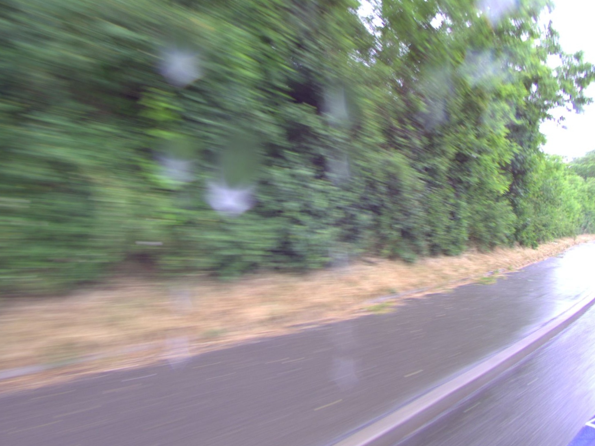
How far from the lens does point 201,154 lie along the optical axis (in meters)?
5.36

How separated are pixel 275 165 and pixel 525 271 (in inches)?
352

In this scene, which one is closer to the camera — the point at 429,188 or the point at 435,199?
the point at 435,199

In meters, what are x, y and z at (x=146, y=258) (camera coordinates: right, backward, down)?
(-2.02, -5.27, 0.45)

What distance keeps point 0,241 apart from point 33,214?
38cm

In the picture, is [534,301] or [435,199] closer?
[534,301]

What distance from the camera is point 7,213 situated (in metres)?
4.02

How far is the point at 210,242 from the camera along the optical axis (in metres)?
5.20

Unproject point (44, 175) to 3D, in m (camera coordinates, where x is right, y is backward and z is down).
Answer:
(-2.62, -4.05, -0.48)

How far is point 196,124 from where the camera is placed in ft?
16.7

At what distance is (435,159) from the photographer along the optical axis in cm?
902

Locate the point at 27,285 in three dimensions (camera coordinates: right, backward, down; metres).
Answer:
(-2.75, -3.96, 0.61)

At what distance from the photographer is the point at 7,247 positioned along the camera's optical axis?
154 inches

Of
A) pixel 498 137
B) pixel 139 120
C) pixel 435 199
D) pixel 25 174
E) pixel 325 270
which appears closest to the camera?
pixel 25 174

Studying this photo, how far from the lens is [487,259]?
40.0ft

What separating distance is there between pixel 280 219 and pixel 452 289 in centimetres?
428

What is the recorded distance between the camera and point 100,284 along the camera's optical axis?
15.1 ft

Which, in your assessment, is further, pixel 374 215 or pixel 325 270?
pixel 374 215

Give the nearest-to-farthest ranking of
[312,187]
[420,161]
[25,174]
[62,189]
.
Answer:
[25,174]
[62,189]
[312,187]
[420,161]

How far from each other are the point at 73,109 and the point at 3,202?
126cm

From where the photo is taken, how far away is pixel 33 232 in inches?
162

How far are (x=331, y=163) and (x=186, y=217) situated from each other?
10.1ft

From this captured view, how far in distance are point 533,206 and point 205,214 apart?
18.0m
